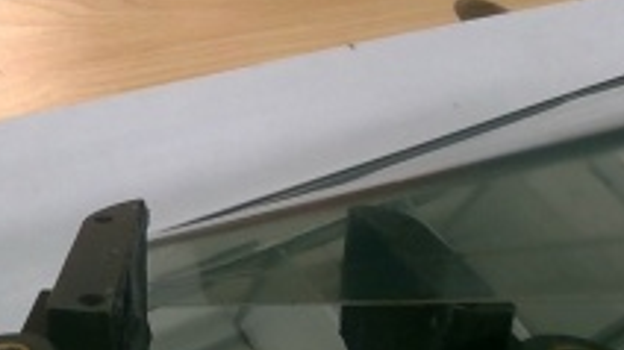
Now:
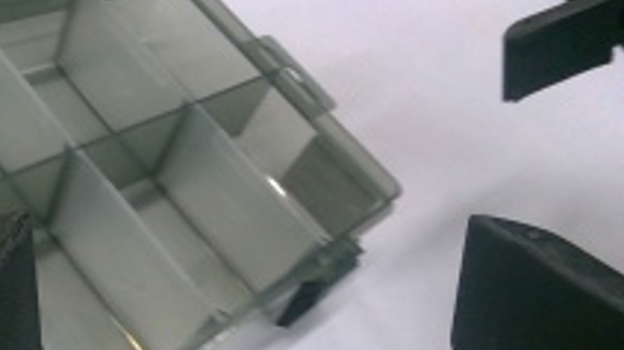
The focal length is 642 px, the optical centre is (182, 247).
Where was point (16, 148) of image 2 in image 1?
hidden
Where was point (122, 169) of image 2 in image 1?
out of view
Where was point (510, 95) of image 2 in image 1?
out of view
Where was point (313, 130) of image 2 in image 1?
out of view
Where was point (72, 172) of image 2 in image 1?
out of view
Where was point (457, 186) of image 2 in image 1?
out of view
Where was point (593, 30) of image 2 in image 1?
moved
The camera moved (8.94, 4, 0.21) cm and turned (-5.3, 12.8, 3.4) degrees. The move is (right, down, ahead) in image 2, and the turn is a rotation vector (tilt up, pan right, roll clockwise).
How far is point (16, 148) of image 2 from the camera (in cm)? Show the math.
Match in image 1: hidden, so can't triangulate
Depth by eye ≈ 20.5 cm
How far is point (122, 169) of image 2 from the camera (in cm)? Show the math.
Match in image 1: out of view, so can't triangulate
Depth by eye ≈ 21.7 cm
